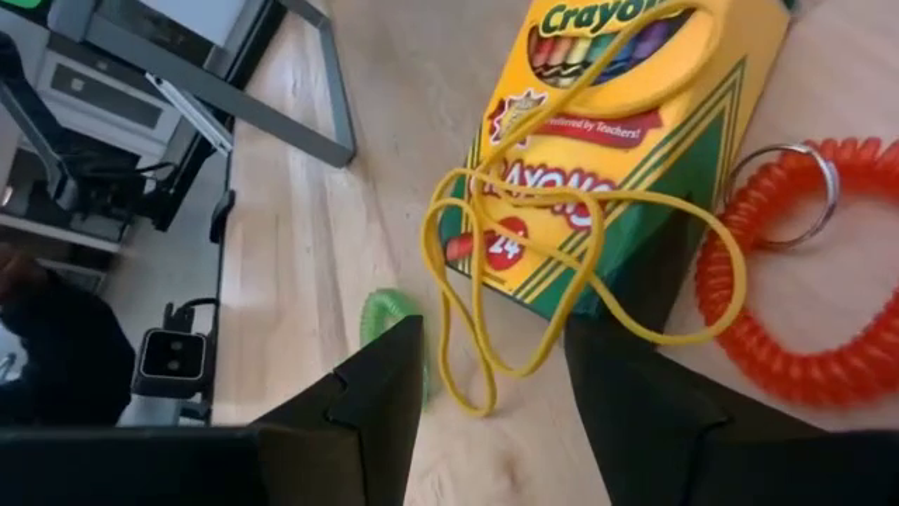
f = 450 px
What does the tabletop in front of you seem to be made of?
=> The tabletop seems to be made of light-coloured wood.
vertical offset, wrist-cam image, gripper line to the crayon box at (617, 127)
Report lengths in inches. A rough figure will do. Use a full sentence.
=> In the wrist view, the vertical jog that puts the tool tip in line with the crayon box at (617, 127) is 2 inches up.
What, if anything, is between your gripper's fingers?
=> A looped yellow cord hangs between my gripper's fingers, though I can't tell whether they are gripping it.
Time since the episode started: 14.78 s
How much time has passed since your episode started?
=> 14.78 seconds
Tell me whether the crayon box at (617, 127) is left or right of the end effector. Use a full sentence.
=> Relative to the gripper, the crayon box at (617, 127) is on the right.
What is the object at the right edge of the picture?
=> It is a red coiled band with a metal ring attached.
